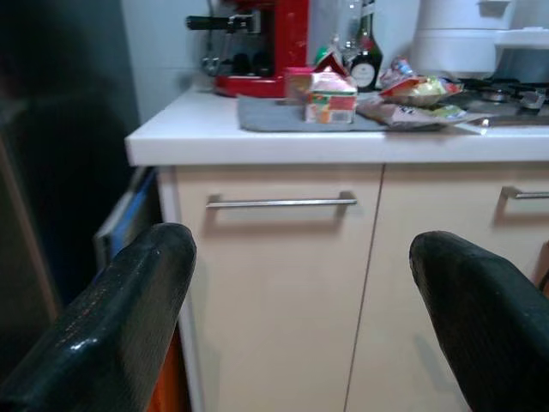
Give me the width of the small carton near 332,94, please. Use m. Answer: 0.065
Can you see whether the small carton near 332,94 or the red coffee machine is farther from the camera? Answer: red coffee machine
What length does the small carton near 332,94 have, in m? Answer: 0.091
